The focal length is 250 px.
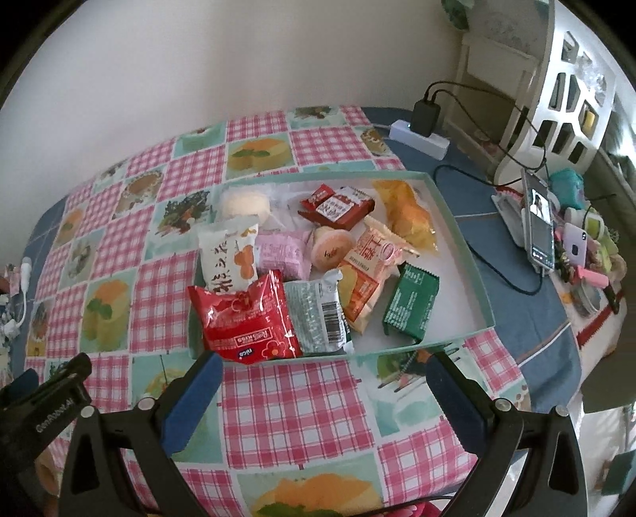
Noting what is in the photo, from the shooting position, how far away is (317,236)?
241 mm

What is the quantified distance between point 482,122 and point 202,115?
0.725 m

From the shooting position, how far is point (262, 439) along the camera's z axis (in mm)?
164

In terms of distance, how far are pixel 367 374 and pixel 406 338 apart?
0.050m

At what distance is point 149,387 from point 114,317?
0.373 ft

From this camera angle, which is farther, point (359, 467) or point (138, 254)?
point (138, 254)

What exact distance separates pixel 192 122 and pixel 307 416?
1.952 ft

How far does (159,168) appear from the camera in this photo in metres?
0.363

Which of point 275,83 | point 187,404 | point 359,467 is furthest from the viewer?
point 275,83

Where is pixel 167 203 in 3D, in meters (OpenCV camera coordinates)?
(-0.247, -0.122, 0.318)

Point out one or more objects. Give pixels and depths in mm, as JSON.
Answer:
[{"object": "red packet", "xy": [243, 318], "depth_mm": 163}, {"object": "stand", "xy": [510, 215], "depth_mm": 301}, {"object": "black charger", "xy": [421, 131], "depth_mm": 356}, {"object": "yellow bag", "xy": [410, 215], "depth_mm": 236}, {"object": "shallow pale-green box", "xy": [453, 278], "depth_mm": 247}]

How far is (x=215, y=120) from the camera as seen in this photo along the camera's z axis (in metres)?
0.427

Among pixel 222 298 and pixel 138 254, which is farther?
pixel 138 254

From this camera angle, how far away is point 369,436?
16.3 centimetres

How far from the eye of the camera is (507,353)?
197mm

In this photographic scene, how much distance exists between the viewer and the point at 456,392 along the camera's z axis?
0.238 ft

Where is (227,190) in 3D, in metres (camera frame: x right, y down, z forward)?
(-0.107, -0.102, 0.250)

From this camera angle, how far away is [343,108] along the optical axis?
43.8 centimetres
